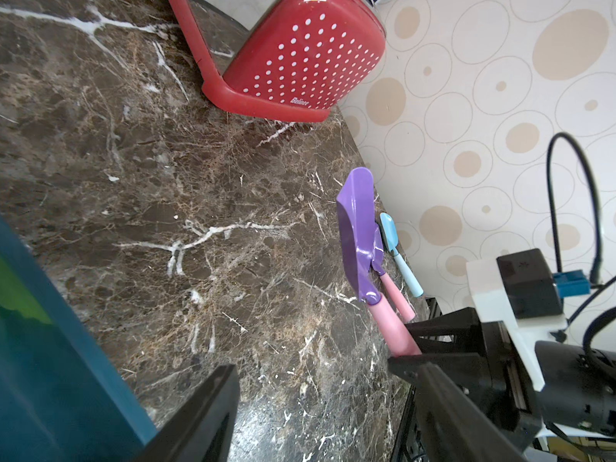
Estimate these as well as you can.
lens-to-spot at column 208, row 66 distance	319 millimeters
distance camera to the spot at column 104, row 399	143 millimeters
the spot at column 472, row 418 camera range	64 millimeters
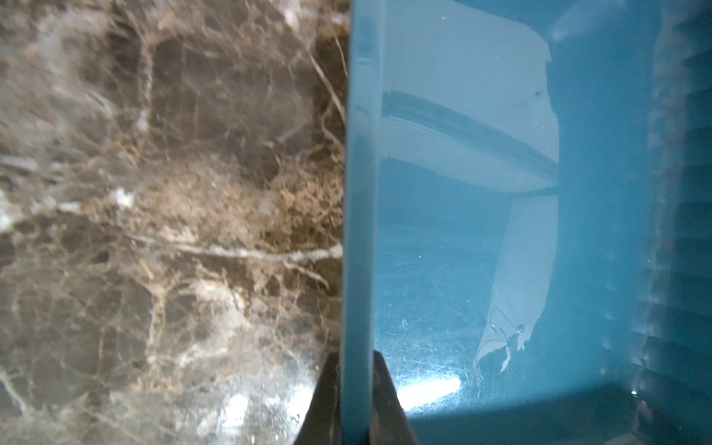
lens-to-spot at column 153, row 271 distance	114 millimeters
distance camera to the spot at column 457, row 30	135 millimeters
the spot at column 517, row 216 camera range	149 millimeters
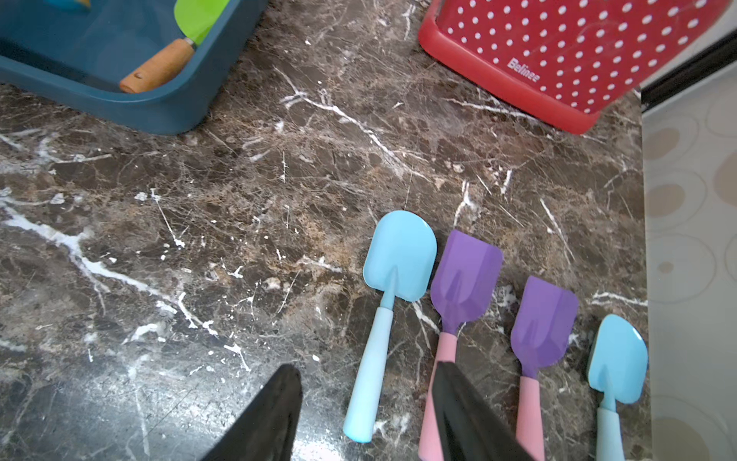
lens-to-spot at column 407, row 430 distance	248 millimeters
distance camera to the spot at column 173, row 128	242 millimeters
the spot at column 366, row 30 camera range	358 millimeters
